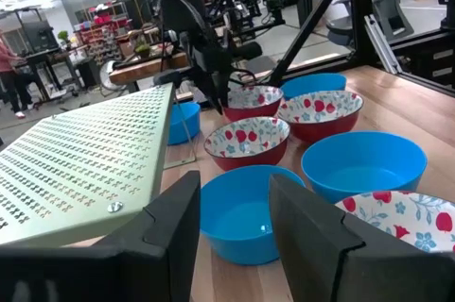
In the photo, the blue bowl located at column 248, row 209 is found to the right of the gripper.
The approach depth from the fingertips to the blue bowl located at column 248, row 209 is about 9 inches.
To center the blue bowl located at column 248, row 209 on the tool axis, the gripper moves 1 inch right and 6 inches down.
